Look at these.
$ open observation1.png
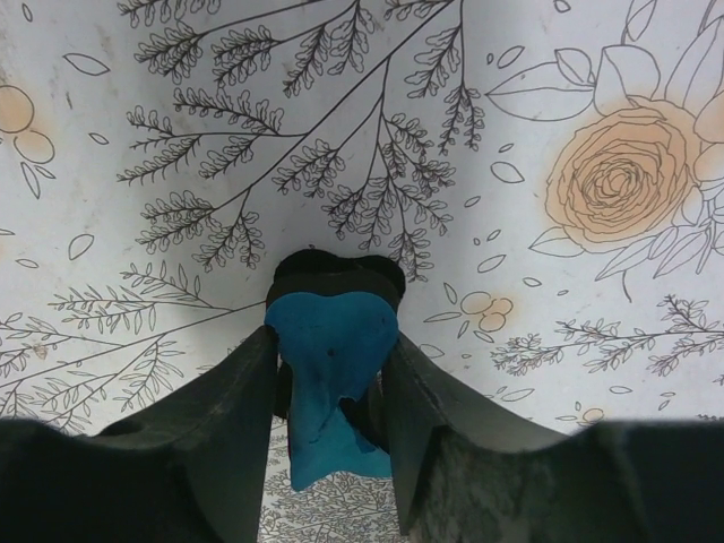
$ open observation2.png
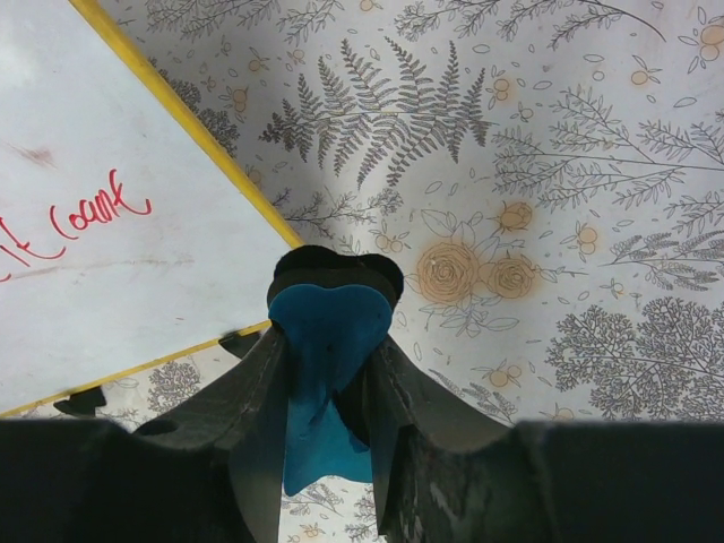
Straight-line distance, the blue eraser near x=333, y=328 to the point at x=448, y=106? Roughly 241 mm
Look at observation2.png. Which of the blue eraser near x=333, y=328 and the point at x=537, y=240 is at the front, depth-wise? The blue eraser near x=333, y=328
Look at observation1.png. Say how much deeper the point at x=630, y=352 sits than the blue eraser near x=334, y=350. Roughly 38 mm
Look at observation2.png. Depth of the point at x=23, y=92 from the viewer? Roughly 176 mm
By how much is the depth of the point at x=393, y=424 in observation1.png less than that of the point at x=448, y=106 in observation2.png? 206 mm
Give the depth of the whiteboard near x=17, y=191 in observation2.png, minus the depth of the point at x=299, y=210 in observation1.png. 79 mm
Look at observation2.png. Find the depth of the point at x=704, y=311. Roughly 301 mm
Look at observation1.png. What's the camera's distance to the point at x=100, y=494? Roughly 43 mm
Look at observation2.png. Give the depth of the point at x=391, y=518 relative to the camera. Roughly 86 mm
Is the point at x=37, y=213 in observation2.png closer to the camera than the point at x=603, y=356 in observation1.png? No
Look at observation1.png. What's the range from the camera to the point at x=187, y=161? Roughly 124 mm
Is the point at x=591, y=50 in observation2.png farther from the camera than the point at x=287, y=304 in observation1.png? Yes
